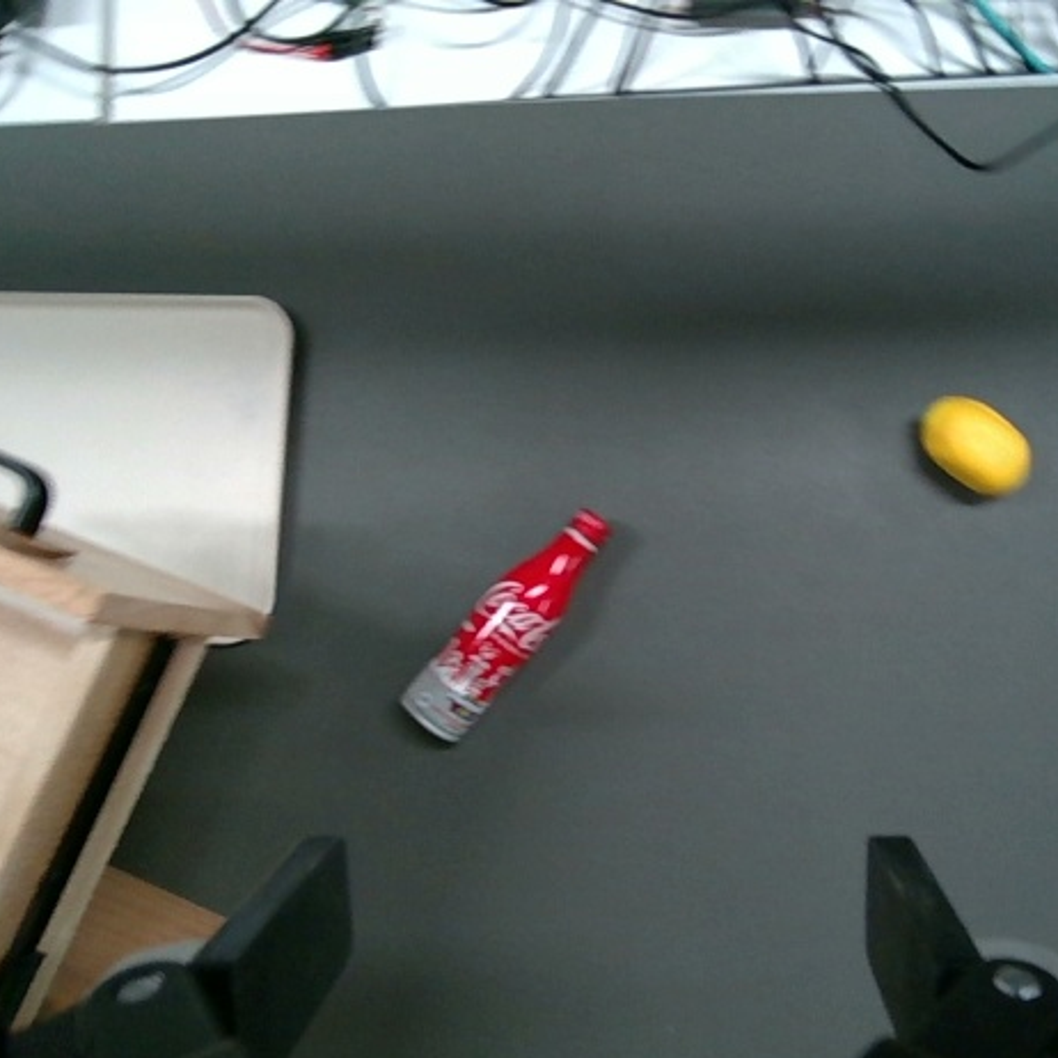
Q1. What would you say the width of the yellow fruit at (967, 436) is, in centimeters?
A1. 5.5 cm

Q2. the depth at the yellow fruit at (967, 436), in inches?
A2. About 24.2 in.

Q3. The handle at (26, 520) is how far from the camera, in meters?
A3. Roughly 0.403 m.

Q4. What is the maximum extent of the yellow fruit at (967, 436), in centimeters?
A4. I make the yellow fruit at (967, 436) about 8.5 cm.

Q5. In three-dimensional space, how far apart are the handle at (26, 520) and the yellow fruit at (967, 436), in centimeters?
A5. Looks like 55.4 cm.

